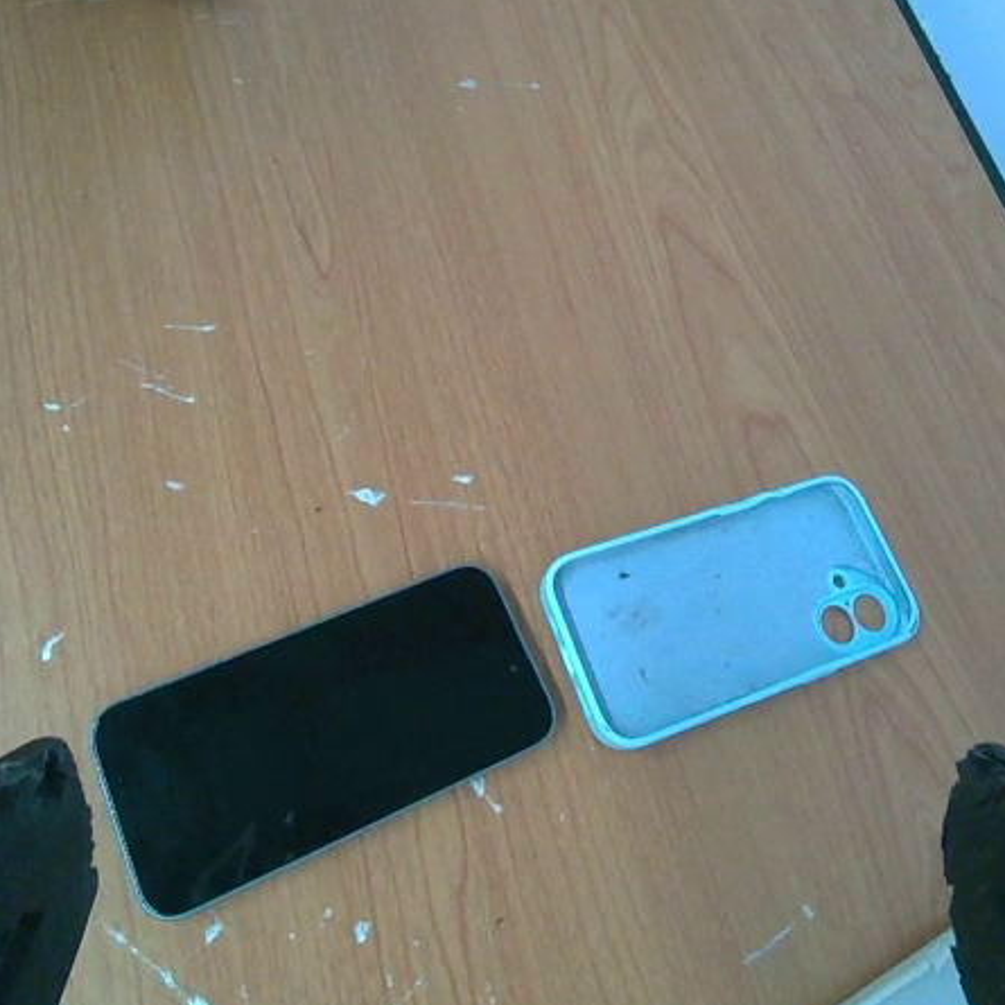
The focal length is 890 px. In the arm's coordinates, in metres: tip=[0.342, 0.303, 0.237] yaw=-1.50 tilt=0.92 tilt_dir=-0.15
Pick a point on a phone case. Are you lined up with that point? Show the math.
Phone case: at (687, 619)
Spot straight below the gripper: (338, 828)
Error right in the image ≈ 0.131 m
Error up in the image ≈ 0.078 m
Image right, in the arm's axes = (cos(yaw), sin(yaw)) = (cos(-1.50), sin(-1.50)) = (0.071, -0.997)
Image up, in the arm's axes = (-sin(yaw), cos(yaw)) = (0.997, 0.071)
Move = error right * image right + error up * image up = 0.131 * (0.071, -0.997) + 0.078 * (0.997, 0.071) = (0.087, -0.125) m
Goal = tip + move = (0.342, 0.303) + (0.087, -0.125) = (0.429, 0.178) m
Distance to move = sqrt(0.087^2 + (-0.125)^2) = 0.152 m
Lined up (within 0.02 m)? 0.152 >= 0.02, so no
